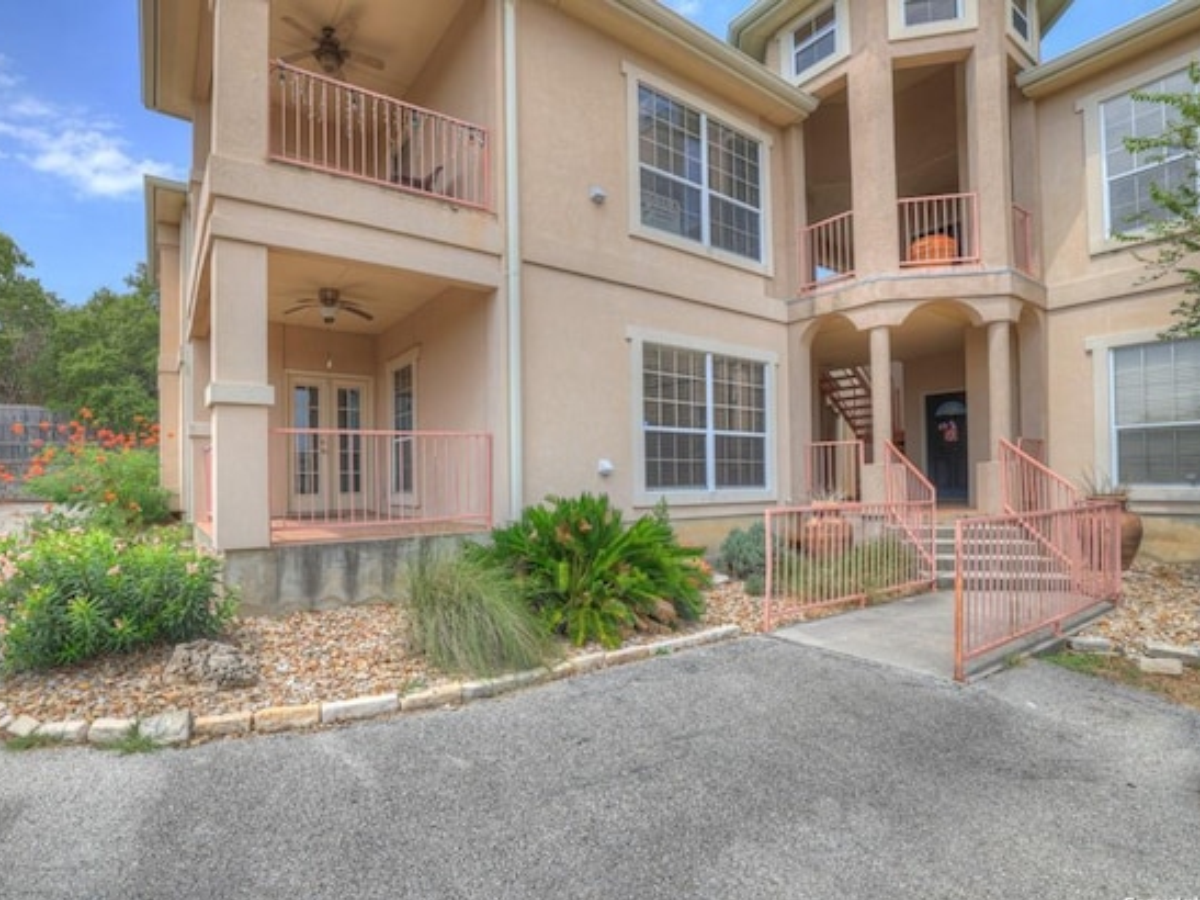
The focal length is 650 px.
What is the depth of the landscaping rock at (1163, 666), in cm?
503.5
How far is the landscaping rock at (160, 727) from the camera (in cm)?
361.5
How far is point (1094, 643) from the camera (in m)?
5.480
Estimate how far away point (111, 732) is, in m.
3.572
